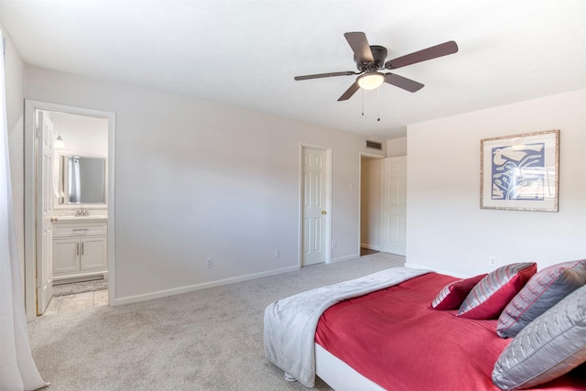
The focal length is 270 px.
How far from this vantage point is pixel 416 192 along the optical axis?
4.47 metres

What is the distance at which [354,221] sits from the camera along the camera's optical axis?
5.21 meters

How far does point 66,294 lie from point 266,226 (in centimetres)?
262

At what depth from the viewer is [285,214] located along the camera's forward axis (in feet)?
13.8

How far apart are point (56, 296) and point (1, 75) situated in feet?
9.33

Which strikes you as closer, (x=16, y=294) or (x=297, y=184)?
(x=16, y=294)

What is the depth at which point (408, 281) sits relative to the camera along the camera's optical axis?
2160mm

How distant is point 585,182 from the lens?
2984 millimetres

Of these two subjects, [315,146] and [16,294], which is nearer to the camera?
[16,294]

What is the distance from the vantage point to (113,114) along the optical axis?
2.90 metres

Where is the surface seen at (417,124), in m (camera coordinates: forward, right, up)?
(4.43, 2.04, 1.18)

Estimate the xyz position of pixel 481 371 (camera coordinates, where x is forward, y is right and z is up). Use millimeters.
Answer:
(1081, 756, -707)

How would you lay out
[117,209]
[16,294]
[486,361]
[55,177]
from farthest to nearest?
[55,177], [117,209], [16,294], [486,361]

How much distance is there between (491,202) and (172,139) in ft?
13.9

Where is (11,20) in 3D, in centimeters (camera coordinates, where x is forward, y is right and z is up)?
(191, -200, 124)

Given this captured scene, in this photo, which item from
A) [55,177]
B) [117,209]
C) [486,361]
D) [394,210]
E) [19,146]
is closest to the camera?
[486,361]

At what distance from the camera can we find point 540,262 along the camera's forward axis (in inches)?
129

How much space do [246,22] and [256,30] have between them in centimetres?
11

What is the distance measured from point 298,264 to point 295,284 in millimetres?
702

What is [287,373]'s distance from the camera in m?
1.75

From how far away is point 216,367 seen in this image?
1897mm

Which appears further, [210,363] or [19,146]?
[19,146]

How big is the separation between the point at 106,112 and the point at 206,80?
1127 millimetres
